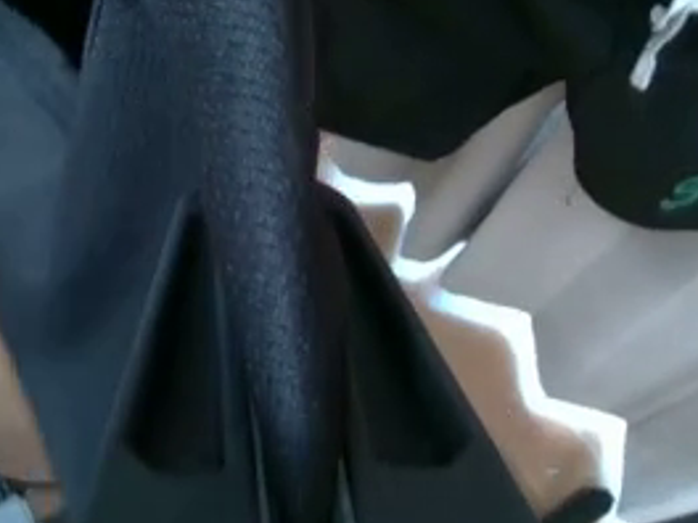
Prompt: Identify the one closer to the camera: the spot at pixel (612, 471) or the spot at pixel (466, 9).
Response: spot at pixel (466, 9)

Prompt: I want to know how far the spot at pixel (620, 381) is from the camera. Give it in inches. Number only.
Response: 45.6

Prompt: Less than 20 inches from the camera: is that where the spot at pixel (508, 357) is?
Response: no

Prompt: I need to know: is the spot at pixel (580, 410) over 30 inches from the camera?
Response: yes

